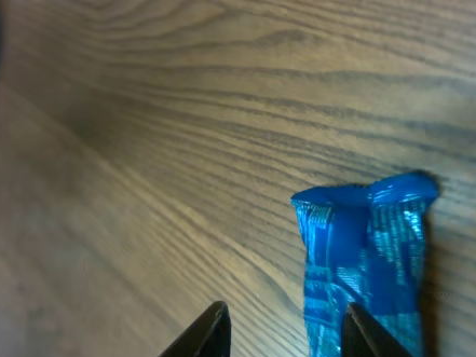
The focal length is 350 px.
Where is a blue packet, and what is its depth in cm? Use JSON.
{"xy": [359, 221], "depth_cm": 14.4}
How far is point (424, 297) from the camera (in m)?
0.15
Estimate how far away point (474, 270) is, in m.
0.14
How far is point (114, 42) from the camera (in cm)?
25.2
